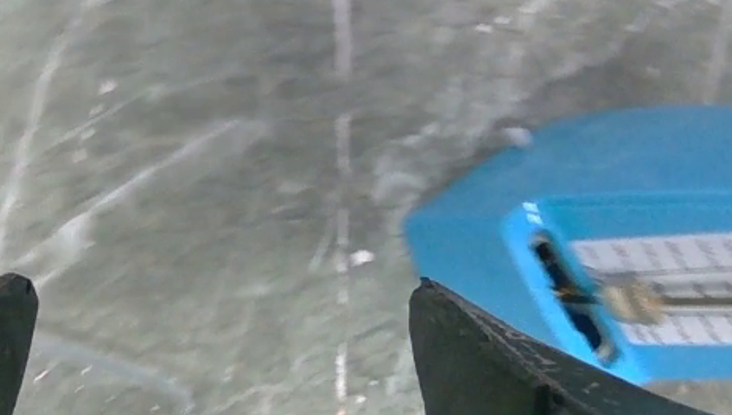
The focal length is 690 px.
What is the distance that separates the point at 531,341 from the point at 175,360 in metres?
0.191

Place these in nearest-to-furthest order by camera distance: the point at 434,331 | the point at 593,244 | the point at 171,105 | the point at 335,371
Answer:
the point at 434,331
the point at 593,244
the point at 171,105
the point at 335,371

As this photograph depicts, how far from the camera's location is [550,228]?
0.255 meters

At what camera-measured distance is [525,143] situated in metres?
0.324

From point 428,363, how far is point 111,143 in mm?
177

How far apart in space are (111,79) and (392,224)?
0.134m

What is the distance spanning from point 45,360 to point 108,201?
66 millimetres

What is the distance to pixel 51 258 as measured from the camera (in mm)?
250

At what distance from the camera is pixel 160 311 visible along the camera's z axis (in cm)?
26.6

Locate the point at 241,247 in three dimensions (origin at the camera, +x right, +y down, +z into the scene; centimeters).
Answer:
(-5.2, 1.7, 28.0)

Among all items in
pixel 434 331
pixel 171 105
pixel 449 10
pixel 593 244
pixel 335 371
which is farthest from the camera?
pixel 449 10

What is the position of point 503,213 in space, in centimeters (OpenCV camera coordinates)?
(4.7, 0.2, 25.6)

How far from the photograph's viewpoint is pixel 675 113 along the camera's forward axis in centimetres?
27.6

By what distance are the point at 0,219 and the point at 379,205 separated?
0.515 feet

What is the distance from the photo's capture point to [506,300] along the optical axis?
0.881ft

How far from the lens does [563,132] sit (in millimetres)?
320

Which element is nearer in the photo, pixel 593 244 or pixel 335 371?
pixel 593 244

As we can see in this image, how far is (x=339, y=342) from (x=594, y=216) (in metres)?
0.115

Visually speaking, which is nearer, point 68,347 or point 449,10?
point 68,347

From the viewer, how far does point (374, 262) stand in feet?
0.991

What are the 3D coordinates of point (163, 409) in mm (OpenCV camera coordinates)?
(-81, 81, 264)

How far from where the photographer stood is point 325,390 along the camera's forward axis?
0.953 feet

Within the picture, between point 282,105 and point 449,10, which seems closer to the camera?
point 282,105
